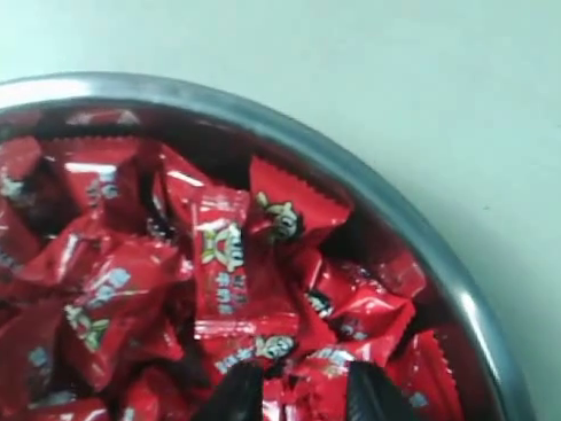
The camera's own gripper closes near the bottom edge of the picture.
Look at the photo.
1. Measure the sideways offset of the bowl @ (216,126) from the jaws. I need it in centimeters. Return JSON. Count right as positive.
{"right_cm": -2.3}
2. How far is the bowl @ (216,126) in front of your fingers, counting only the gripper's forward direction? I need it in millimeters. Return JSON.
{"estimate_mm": 49}
